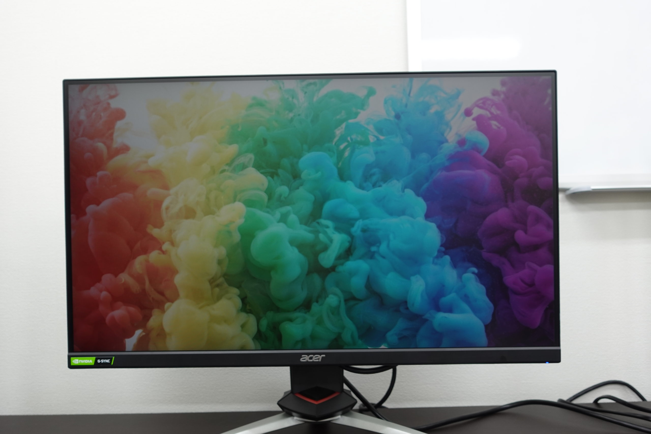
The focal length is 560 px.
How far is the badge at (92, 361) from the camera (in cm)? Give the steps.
Edge pixels: (70, 361), (113, 360)
Real span: about 5.4 cm
Apparent span = sqrt((113 - 70)^2 + (361 - 360)^2) = 43 px
Depth = focal length * real span / apparent span = 560 * 5.4 / 43 = 70.3 cm
